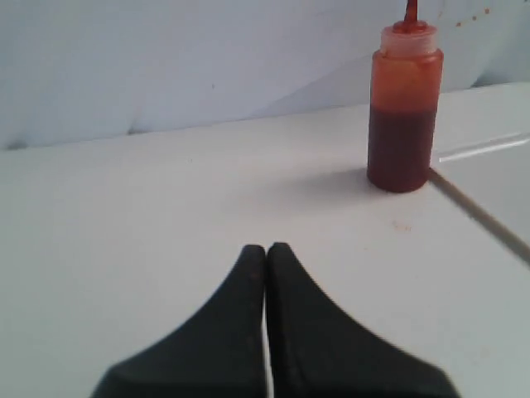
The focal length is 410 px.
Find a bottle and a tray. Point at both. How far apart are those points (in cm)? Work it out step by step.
Bottle: pixel (405, 109), depth ≈ 41.0 cm
Tray: pixel (489, 177), depth ≈ 46.5 cm
Gap across the image ≈ 13.2 cm
Depth gap = 46.5 − 41.0 = 5.5 cm
Total distance = √(gap across the image² + depth gap²) = √(13.2² + 5.5²) = 14.3 cm
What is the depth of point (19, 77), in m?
0.599
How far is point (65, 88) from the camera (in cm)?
61.6
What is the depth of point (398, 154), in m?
0.442
